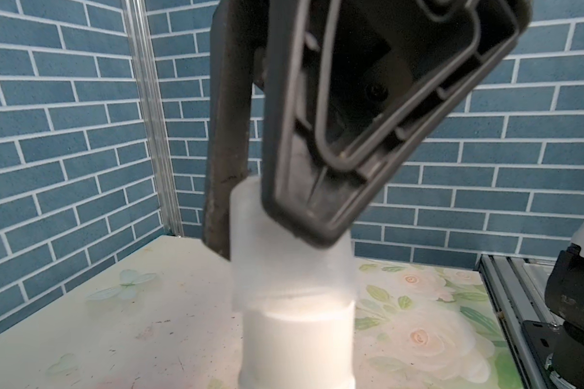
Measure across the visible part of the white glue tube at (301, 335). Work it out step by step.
True size ≈ 2.1 cm
Opposite edges: (243, 338), (353, 333)
Size in pixels = √((353 − 243)² + (338 − 333)²) = 110 px
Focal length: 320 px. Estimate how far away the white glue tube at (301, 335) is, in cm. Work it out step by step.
Distance = focal length × true size ÷ size in pixels = 320 × 2.1 ÷ 110 = 6.1 cm
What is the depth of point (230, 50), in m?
0.092
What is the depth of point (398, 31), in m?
0.082
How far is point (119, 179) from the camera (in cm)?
70.1
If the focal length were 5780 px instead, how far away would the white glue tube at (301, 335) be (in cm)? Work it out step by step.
Distance = focal length × true size ÷ size in pixels = 5780 × 2.1 ÷ 110 = 110.3 cm
